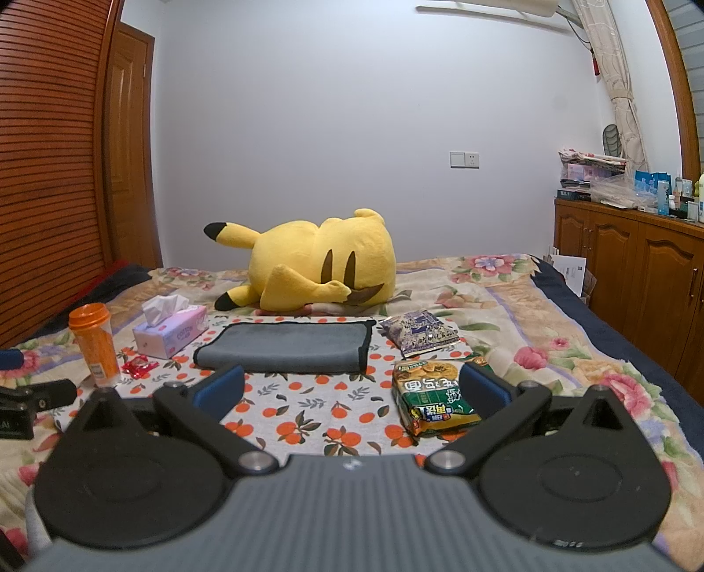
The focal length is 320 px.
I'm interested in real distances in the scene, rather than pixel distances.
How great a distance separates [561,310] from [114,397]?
890 mm

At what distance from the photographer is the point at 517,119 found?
1581mm

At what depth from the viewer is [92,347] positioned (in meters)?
0.406

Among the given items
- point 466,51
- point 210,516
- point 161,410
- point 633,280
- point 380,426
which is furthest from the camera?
point 466,51

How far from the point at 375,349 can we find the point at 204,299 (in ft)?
2.070

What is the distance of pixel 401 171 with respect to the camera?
1755mm

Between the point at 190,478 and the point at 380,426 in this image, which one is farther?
the point at 380,426

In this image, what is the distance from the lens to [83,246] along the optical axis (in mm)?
816

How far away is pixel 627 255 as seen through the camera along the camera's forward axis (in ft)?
3.398

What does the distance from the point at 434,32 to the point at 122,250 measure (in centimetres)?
229.1

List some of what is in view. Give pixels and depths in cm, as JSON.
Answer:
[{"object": "towel", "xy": [286, 347], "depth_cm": 56.9}]

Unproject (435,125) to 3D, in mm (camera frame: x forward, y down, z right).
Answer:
(1656, -927, 464)

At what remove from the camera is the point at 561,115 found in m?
1.521

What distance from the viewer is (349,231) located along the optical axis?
812 mm

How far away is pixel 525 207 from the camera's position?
173.2 cm

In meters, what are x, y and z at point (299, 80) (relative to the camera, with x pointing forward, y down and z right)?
(1.629, -1.227, -0.322)

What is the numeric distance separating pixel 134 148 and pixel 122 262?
3.748 ft

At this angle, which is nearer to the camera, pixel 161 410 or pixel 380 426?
pixel 161 410
